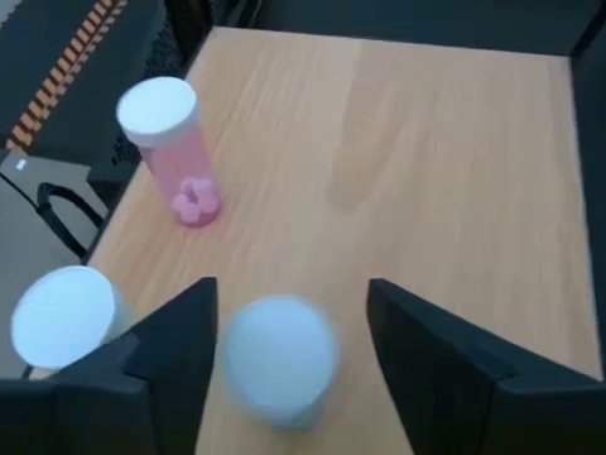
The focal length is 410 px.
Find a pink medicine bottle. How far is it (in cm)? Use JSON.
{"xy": [157, 106], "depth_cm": 13.5}
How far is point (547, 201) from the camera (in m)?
0.168
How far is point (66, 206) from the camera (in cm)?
114.9
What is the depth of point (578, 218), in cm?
16.4
